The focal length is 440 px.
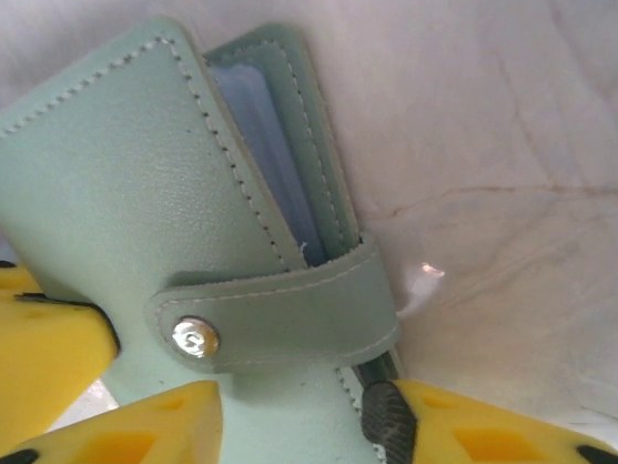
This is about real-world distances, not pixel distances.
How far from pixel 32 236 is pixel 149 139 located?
0.044m

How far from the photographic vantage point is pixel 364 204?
85 millimetres

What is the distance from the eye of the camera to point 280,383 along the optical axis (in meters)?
0.097

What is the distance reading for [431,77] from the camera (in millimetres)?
71

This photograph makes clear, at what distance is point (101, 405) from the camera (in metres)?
0.164

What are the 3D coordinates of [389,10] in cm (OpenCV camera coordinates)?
(1.3, -3.5, 6.9)

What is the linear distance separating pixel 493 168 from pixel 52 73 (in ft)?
0.325

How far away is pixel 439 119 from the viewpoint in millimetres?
73

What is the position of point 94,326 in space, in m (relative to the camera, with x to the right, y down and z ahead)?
(-0.051, 0.022, 0.101)

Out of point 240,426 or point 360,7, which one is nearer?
point 360,7

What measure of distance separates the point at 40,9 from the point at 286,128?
0.212ft

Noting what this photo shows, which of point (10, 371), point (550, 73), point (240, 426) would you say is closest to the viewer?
point (550, 73)

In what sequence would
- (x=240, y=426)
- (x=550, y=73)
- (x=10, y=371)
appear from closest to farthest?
(x=550, y=73), (x=10, y=371), (x=240, y=426)

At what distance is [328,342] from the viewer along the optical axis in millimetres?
83

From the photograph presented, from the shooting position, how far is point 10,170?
88 mm

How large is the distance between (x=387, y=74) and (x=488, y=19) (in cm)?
1.6

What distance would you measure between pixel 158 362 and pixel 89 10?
8.0 centimetres

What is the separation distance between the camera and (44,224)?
9.4cm

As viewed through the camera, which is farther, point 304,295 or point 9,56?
point 9,56

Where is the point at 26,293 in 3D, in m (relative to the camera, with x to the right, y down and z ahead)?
(-0.072, 0.016, 0.107)

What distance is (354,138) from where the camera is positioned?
0.080 meters

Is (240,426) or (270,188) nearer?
(270,188)

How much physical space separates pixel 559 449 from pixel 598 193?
0.038m
